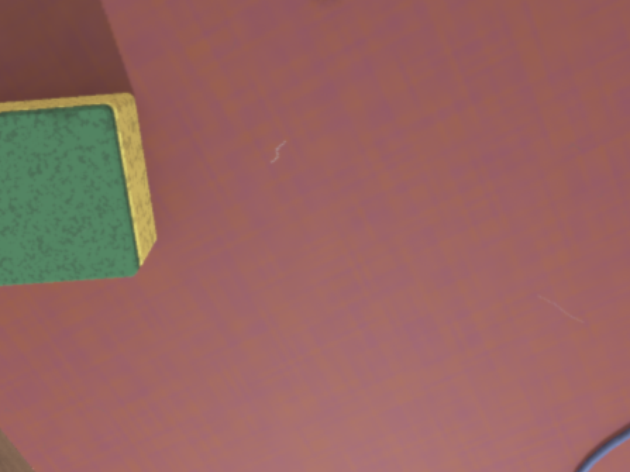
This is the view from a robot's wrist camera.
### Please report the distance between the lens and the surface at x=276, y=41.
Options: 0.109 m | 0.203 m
0.203 m

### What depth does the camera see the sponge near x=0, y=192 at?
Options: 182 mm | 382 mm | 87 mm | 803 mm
182 mm

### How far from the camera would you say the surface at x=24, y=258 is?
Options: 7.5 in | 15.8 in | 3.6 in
7.5 in

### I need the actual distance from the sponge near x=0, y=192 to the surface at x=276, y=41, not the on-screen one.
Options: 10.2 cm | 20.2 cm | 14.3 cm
10.2 cm

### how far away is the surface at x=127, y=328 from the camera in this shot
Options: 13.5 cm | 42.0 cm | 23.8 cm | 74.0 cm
23.8 cm

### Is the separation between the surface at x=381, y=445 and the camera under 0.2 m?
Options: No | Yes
No

